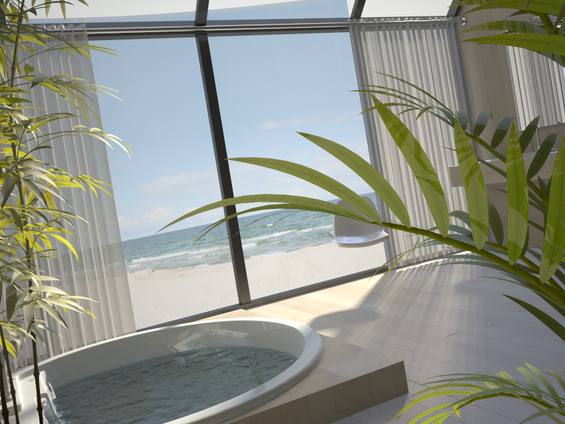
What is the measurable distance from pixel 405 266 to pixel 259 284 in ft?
33.8

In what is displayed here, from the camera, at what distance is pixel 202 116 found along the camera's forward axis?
14647 millimetres

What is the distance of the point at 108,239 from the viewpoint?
12.4 feet

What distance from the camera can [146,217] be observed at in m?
14.2

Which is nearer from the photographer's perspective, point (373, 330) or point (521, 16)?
point (373, 330)

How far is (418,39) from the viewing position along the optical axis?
4993 mm

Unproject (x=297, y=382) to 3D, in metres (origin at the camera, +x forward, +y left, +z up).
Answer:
(2.20, -0.06, -0.64)

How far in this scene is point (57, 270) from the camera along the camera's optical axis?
3.64m

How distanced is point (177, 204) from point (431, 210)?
14.2m

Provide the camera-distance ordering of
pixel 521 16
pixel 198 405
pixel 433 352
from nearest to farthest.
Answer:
pixel 198 405 < pixel 433 352 < pixel 521 16

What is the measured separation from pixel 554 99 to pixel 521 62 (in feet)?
1.46

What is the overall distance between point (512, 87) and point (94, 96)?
3.36 m

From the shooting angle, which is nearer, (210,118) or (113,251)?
(113,251)

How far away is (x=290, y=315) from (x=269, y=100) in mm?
11700

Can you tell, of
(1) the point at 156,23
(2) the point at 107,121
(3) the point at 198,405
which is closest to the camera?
(3) the point at 198,405

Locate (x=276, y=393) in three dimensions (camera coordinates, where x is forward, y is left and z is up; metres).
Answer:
(2.10, 0.02, -0.64)

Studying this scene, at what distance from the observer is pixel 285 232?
15.2m

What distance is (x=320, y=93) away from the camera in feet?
49.9

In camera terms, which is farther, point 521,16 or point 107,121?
point 107,121

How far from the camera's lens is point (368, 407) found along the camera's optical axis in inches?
85.8

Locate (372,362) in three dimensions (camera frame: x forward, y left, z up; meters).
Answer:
(2.29, -0.35, -0.58)

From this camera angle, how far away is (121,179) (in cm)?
1402

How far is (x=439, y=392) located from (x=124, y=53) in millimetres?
14523
